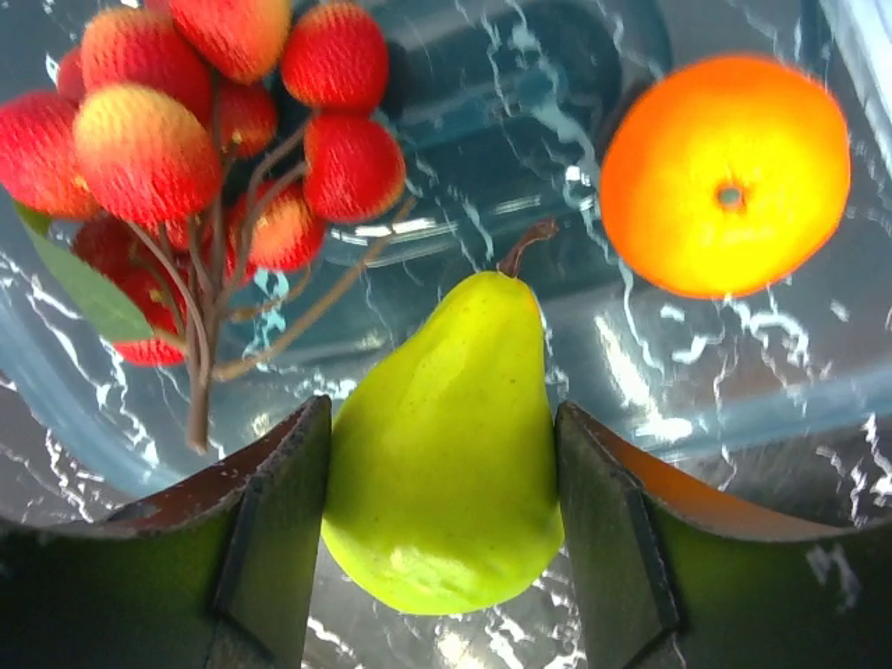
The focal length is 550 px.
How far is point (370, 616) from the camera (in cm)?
34.1
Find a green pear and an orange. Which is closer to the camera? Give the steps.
Green pear: at (446, 475), depth ≈ 12.4 cm
Orange: at (725, 173), depth ≈ 15.6 cm
Compare the depths: 12.4 < 15.6
Answer: green pear
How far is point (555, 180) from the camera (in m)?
0.232
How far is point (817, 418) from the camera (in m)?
0.254
